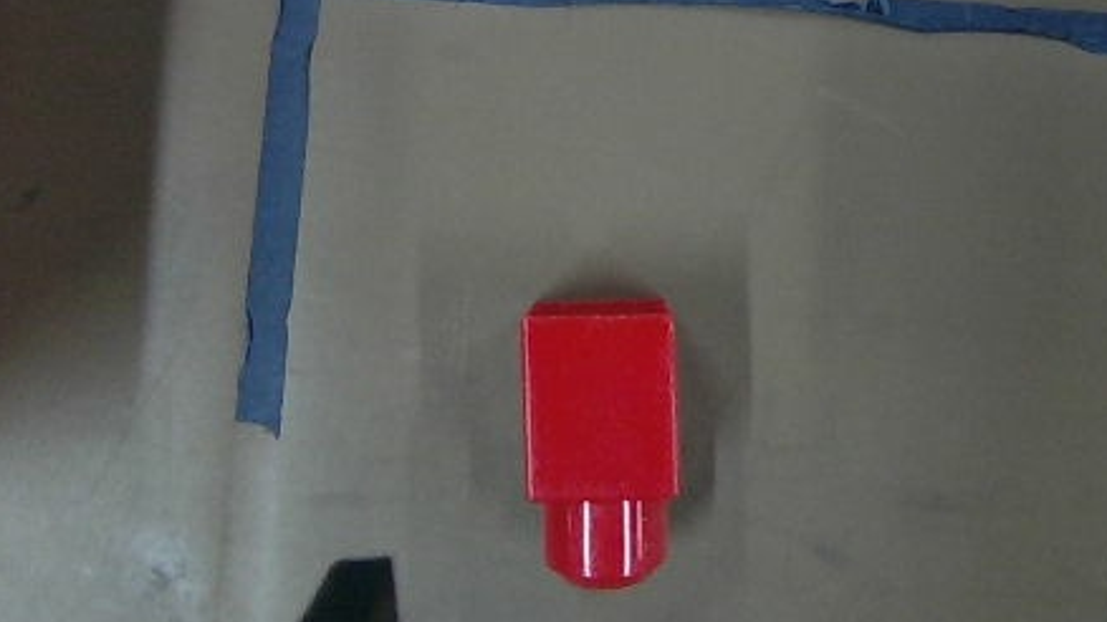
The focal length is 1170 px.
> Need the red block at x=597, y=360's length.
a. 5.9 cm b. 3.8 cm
a.
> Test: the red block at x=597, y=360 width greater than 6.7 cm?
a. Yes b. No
b.
